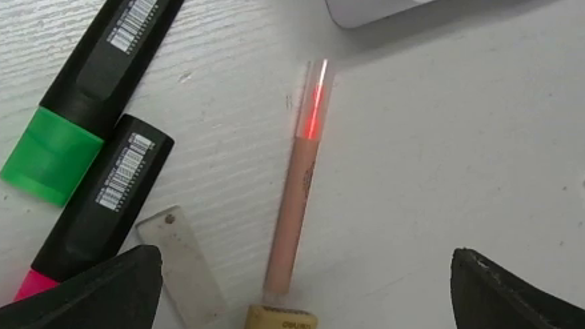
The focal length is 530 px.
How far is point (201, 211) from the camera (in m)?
0.240
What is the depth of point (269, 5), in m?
0.240
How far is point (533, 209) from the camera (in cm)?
31.8
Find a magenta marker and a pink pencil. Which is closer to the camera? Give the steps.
Magenta marker: pixel (92, 204), depth ≈ 20.9 cm
Pink pencil: pixel (299, 177), depth ≈ 24.8 cm
Depths: 20.9 < 24.8
Closer to the camera: magenta marker
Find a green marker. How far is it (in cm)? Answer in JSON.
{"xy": [92, 77], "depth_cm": 20.2}
